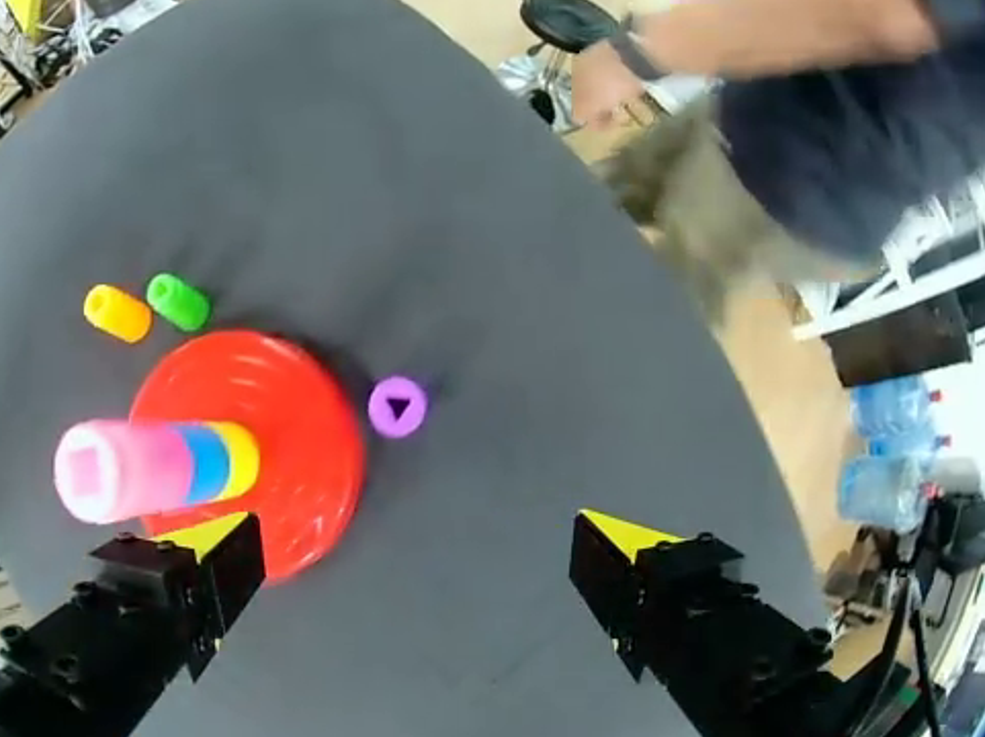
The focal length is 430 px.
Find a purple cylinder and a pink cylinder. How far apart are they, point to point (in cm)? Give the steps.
Purple cylinder: pixel (398, 408), depth ≈ 24.4 cm
Pink cylinder: pixel (119, 469), depth ≈ 11.5 cm
Offset in the image plane ≈ 8.6 cm
Depth offset = 24.4 − 11.5 = 12.9 cm
Distance = √(offset in the image plane² + depth offset²) = √(8.6² + 12.9²) = 15.5 cm
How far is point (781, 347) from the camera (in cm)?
114.3
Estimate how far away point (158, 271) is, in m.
0.290
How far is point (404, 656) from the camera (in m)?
0.261
